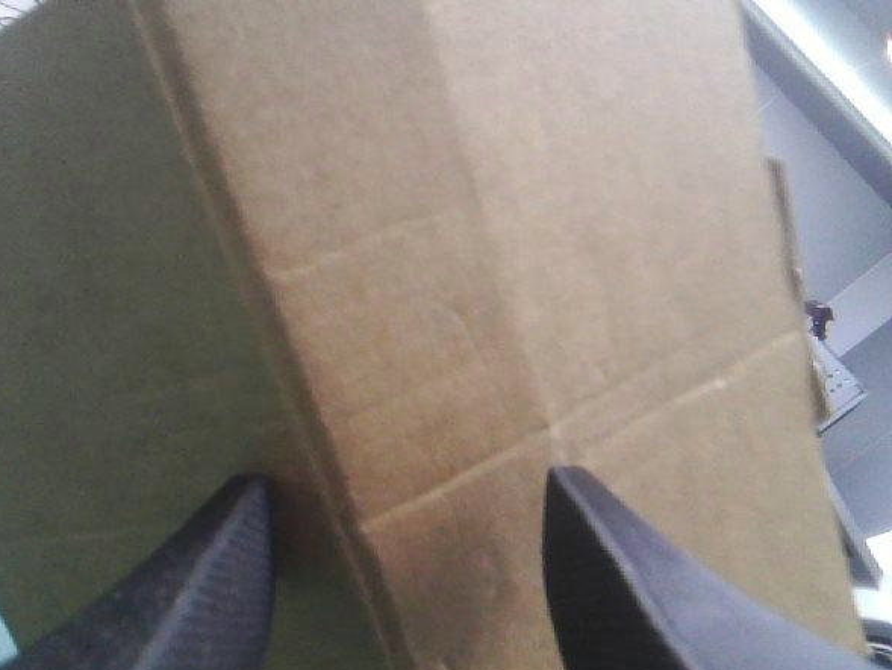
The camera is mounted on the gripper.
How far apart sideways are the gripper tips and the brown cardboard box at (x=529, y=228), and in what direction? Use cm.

2.3 centimetres right.

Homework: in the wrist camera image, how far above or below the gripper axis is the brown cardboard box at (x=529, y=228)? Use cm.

3.9 centimetres up.

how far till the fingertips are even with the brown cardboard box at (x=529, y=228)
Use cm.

Roughly 3.8 centimetres.

